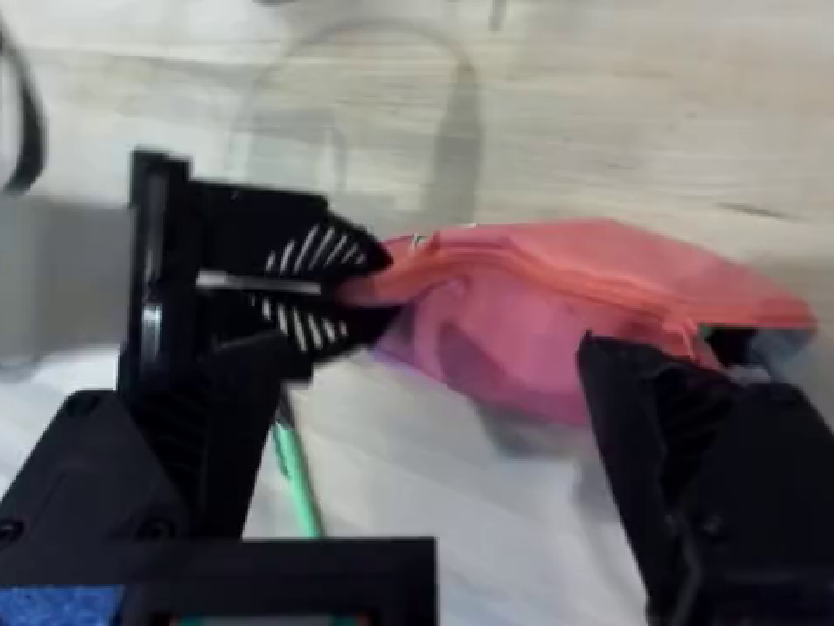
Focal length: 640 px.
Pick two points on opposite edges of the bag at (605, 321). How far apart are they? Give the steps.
Actual span ≈ 18.8 cm
Endpoints: (388, 333), (812, 311)
Apparent span = √((812 - 388)² + (333 - 311)²) = 425 px
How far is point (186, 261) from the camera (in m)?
0.247
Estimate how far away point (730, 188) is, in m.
0.306
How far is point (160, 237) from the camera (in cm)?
23.9
